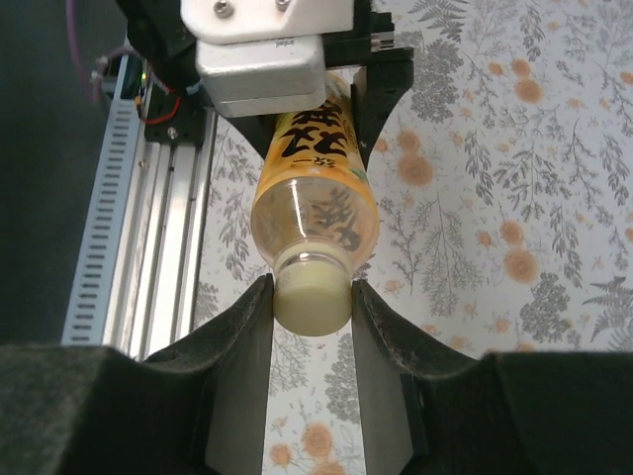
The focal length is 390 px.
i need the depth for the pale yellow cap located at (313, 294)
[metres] 0.138 metres
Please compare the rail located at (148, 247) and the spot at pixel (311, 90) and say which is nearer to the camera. the spot at pixel (311, 90)
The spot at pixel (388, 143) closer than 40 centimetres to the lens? no
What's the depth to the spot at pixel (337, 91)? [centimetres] 24.5 centimetres
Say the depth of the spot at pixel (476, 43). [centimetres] 57.0 centimetres
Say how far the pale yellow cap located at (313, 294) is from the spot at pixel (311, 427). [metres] 0.312 metres
